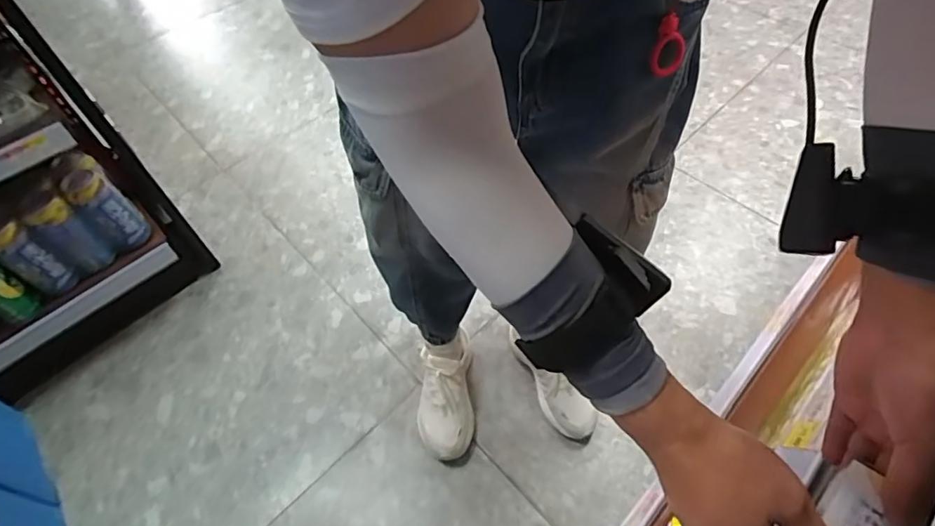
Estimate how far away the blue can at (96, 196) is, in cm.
91.0
